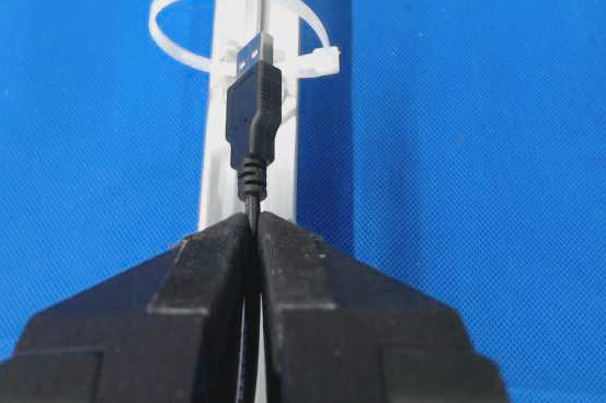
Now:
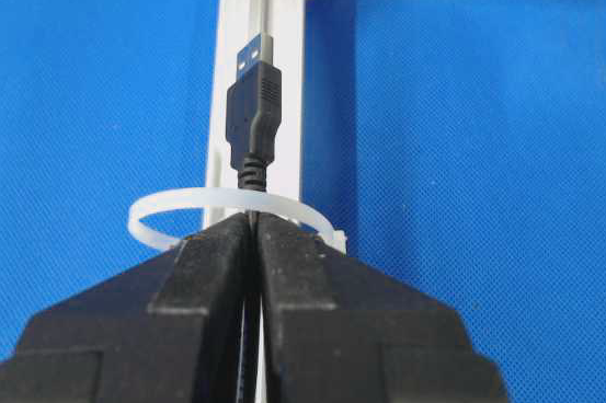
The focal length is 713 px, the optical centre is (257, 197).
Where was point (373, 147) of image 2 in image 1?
[366, 4]
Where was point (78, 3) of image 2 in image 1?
out of view
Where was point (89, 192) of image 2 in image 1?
[110, 40]
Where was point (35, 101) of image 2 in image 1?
out of view
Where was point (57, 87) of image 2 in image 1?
out of view
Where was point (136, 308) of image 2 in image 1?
on the gripper
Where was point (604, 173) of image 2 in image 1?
[576, 29]
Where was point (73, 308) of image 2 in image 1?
on the gripper
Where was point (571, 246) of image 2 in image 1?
[543, 90]
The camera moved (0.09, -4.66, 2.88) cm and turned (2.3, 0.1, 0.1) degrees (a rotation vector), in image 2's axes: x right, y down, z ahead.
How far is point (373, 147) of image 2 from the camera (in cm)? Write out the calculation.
In image 1: (366, 4)
Lens distortion: small
Corrected for the turn = (366, 4) rotated by (-2.3, -0.1, -0.1) degrees = (363, 34)
Disparity in y = 34 - 147 = -113 px
Pixels from centre = 34 - 197 = -163 px
Depth = (focal length × move down - pixels from centre × move ahead) / disparity = (713 × (-4.66) - (-163) × 2.88) / (-113) = (-3322.58 - (-469.44)) / (-113) = -2853.14 / (-113) = 25.2 cm
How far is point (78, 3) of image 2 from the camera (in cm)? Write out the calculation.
In image 1: out of view, so can't triangulate
Depth ≈ 27.6 cm
